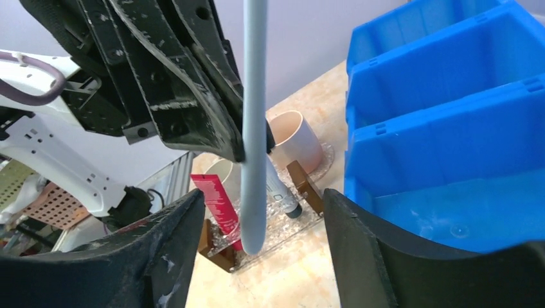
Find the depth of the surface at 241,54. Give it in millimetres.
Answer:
Looks like 711 millimetres.
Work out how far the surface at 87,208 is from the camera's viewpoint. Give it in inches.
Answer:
The surface at 87,208 sits about 19.3 inches away.
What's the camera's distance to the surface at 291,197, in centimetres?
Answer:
Around 39.7 centimetres.
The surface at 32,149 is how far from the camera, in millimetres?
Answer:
Its depth is about 412 millimetres.
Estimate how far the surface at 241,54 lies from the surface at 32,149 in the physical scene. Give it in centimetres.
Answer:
It comes to 48.2 centimetres.
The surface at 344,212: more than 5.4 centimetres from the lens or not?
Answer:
Yep
